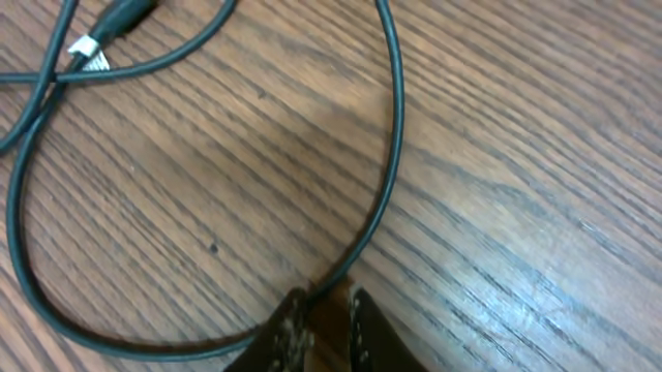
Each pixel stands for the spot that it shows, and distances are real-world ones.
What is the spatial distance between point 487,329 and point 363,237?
43 mm

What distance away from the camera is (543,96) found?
0.339 feet

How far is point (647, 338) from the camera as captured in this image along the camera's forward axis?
0.288 feet

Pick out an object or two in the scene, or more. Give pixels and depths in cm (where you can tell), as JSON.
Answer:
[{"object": "cable", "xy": [390, 175]}, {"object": "white tag", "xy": [93, 50], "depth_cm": 12.2}]

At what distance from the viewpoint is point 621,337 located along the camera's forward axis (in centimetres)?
8.9

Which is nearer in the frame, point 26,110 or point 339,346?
point 339,346

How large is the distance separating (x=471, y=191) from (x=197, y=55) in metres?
0.105

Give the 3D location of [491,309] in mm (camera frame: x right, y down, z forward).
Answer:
(45, 34, 94)

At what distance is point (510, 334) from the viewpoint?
0.092m

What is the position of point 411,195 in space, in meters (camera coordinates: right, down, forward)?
(0.024, 0.003, 0.102)

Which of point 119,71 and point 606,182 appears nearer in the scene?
point 606,182

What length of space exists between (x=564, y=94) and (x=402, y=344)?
0.092 meters

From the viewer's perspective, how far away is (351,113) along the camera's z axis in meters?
0.110

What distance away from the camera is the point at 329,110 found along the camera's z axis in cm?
11.1

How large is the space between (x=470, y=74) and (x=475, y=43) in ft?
0.037

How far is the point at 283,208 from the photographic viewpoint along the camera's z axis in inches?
4.18

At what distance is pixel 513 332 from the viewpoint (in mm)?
92
